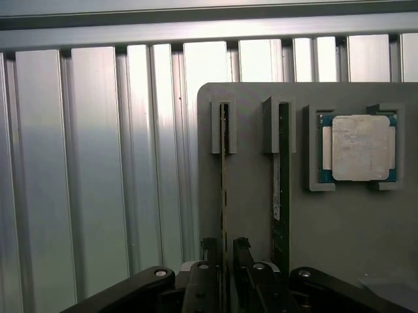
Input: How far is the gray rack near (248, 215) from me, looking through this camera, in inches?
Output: 7.0 in
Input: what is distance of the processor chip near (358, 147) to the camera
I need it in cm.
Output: 16.5 cm
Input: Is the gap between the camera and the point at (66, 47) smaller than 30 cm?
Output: yes
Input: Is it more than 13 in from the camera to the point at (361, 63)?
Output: no
